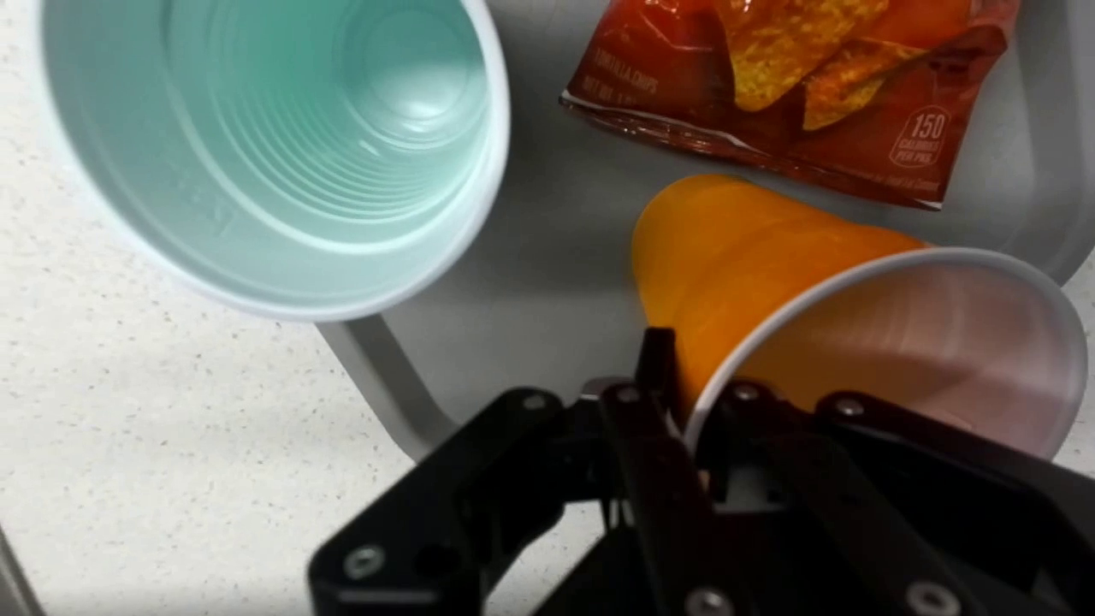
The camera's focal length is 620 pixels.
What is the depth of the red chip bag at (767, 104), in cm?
20.0
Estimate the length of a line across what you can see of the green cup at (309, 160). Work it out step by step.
Actual size ≈ 8.9 cm
Opposite edges: (72, 160), (505, 160)
Apparent size = 505 − 72 = 433 px
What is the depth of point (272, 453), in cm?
30.7
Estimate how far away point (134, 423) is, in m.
0.300
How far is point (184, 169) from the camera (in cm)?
15.0
